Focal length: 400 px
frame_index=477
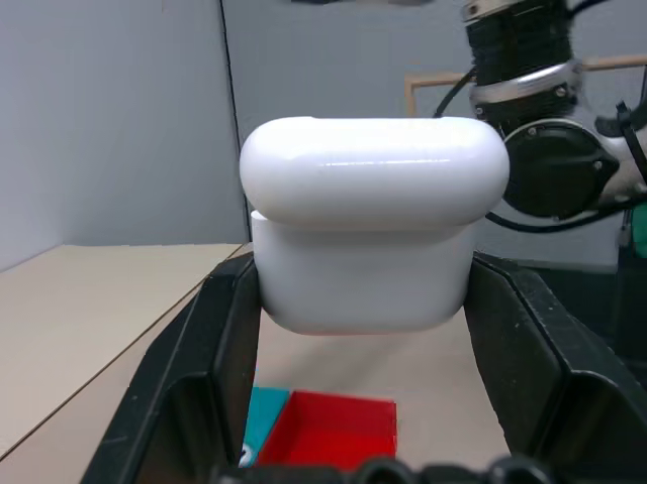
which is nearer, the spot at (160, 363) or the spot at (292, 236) The spot at (160, 363)
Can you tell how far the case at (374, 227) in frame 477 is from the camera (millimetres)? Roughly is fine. 75 millimeters
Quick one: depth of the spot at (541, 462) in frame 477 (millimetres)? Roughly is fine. 64 millimeters
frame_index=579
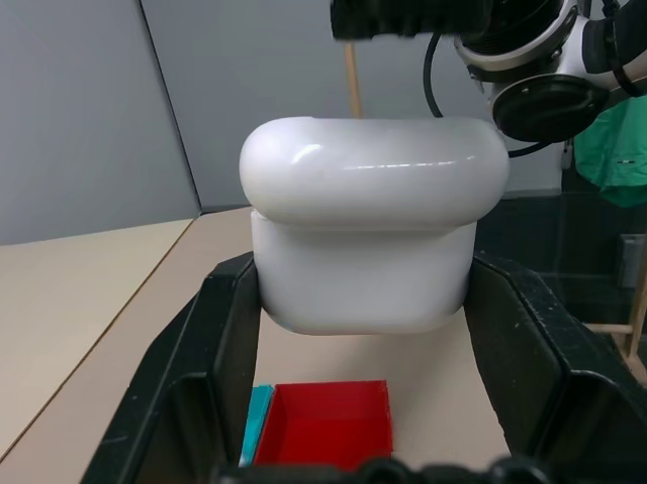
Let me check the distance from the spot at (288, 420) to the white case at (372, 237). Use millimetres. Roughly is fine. 215 millimeters
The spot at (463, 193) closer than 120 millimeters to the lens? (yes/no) Yes
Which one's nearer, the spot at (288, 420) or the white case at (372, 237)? The white case at (372, 237)
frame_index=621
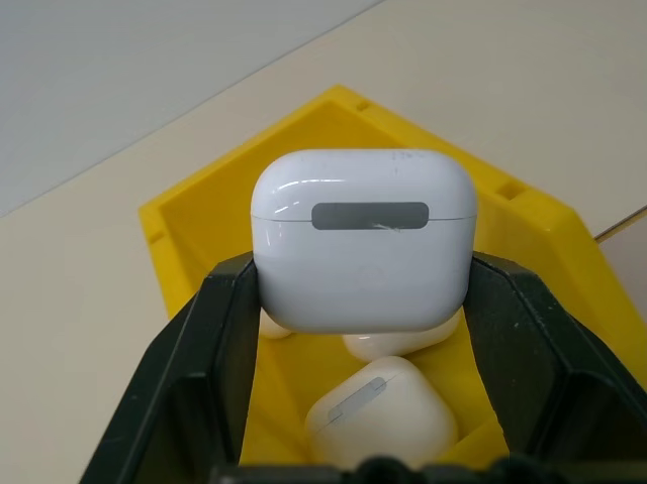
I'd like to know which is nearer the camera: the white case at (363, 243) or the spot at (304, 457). The white case at (363, 243)
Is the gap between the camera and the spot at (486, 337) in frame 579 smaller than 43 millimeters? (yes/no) No
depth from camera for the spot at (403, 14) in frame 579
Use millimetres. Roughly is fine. 80 millimeters
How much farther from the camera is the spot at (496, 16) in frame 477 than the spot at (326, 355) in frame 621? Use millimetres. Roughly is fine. 61 millimeters
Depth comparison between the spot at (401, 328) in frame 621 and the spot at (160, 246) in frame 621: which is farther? The spot at (160, 246) in frame 621
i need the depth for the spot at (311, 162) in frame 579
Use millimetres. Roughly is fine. 70 millimeters
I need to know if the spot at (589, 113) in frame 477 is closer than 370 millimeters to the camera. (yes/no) Yes
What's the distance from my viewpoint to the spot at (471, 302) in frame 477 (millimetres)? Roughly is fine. 90 millimeters
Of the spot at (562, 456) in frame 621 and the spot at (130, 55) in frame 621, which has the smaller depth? The spot at (562, 456) in frame 621
